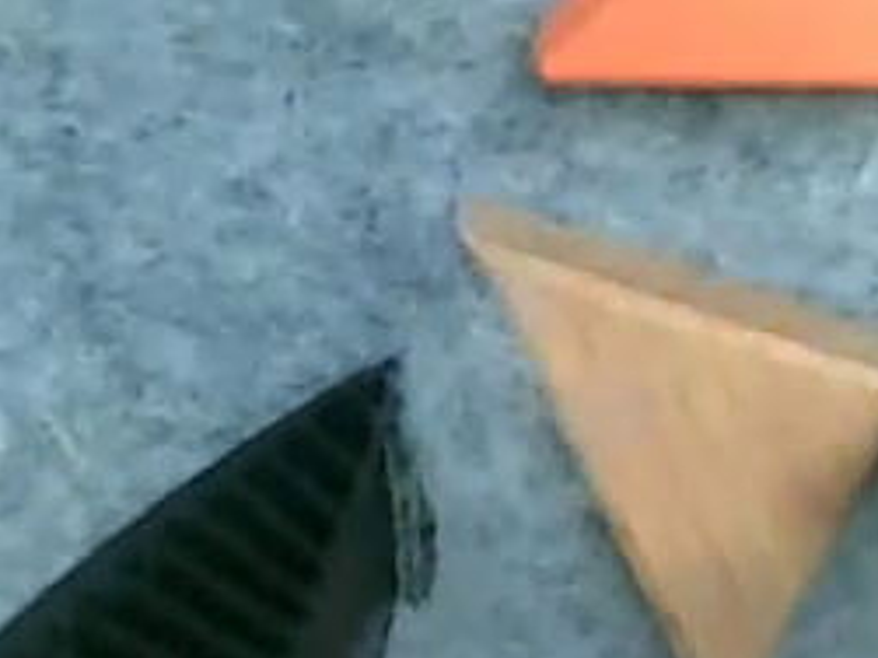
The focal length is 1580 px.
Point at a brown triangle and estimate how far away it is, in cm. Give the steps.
Pixel: (701, 418)
Edge pixels: (582, 469), (866, 326)
Span in pixels = √((866 − 582)² + (469 − 326)²) = 318 px
Actual span ≈ 2.3 cm
Depth = focal length × actual span / span in pixels = 1580 × 2.3 / 318 = 11.4 cm
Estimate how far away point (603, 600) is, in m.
0.126
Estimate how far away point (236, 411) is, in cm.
11.8
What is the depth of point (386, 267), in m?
0.113
